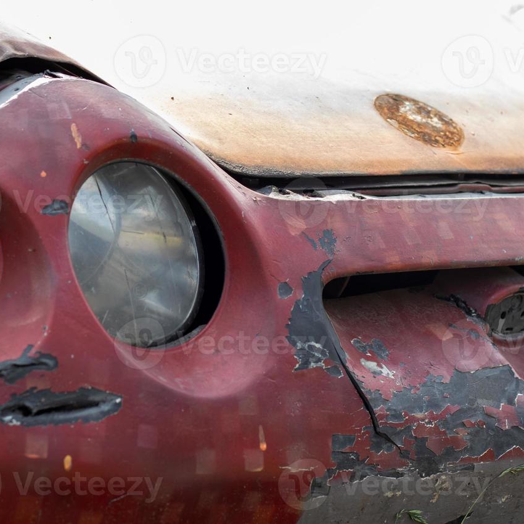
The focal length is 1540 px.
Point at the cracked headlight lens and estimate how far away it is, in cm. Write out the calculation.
Location: (136, 253)
Opposite edges: (114, 164), (158, 344)
Apparent size = sqrt((158 - 114)^2 + (344 - 164)^2) = 185 px
Actual size ≈ 15.9 cm
Depth = focal length * actual size / apparent size = 1540 * 15.9 / 185 = 132.4 cm
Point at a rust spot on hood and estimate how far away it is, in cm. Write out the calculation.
Location: (419, 121)
Opposite edges: (375, 98), (462, 142)
Apparent size = sqrt((462 - 375)^2 + (142 - 98)^2) = 97 px
Actual size ≈ 10.5 cm
Depth = focal length * actual size / apparent size = 1540 * 10.5 / 97 = 166.7 cm
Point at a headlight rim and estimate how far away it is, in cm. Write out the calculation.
Location: (198, 232)
Opposite edges: (132, 158), (192, 339)
Apparent size = sqrt((192 - 132)^2 + (339 - 158)^2) = 191 px
Actual size ≈ 16.8 cm
Depth = focal length * actual size / apparent size = 1540 * 16.8 / 191 = 135.5 cm
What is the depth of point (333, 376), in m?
1.379
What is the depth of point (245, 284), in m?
1.374
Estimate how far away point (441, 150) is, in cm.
162.8
